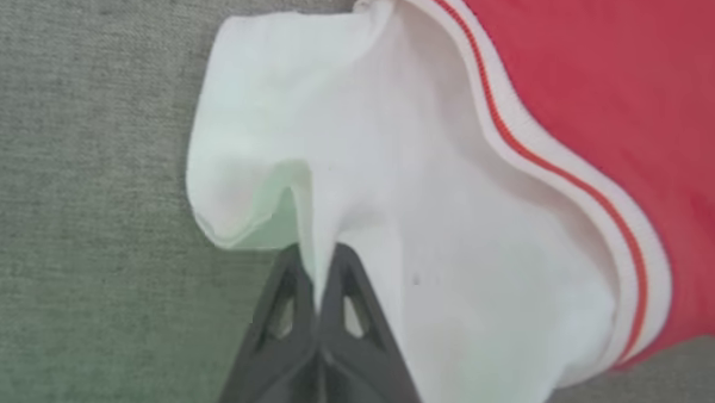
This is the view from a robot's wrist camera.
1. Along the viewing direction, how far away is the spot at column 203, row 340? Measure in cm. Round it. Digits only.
13
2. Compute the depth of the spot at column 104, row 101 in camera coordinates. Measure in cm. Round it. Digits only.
13
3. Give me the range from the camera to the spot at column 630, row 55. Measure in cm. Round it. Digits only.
18
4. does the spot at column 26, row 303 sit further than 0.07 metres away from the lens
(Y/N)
Y
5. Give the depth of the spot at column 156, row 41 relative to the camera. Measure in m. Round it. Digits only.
0.14
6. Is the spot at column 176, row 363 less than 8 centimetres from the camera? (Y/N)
N
